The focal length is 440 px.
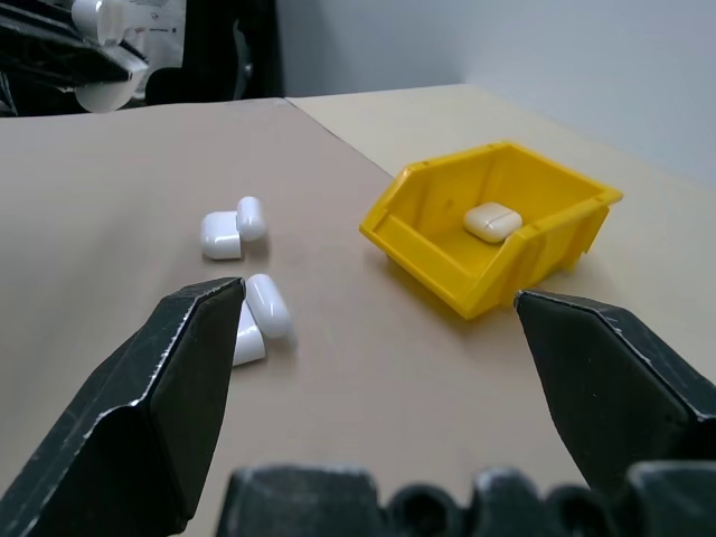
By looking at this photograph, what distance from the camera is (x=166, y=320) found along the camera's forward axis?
6.9cm

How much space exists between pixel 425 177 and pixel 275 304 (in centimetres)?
16.2

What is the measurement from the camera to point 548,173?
1.235 ft

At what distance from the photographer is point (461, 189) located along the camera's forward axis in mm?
388

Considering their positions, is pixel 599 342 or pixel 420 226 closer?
pixel 599 342

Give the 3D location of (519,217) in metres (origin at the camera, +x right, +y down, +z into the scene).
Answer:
(0.153, -0.045, 0.402)

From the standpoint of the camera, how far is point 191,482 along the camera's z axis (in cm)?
6.7

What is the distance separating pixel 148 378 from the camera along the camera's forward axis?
0.192ft

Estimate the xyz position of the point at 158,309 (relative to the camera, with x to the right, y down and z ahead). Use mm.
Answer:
(-31, 7, 71)

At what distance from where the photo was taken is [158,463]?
0.059 m

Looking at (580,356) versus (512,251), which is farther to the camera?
(512,251)

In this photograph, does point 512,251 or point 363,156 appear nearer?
point 512,251

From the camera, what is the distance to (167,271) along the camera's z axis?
0.330 m

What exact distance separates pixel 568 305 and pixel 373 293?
0.832ft

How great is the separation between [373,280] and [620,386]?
0.914 feet

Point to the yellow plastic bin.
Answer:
(492, 241)

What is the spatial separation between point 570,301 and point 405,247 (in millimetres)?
234

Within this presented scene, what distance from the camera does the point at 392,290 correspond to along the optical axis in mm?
336
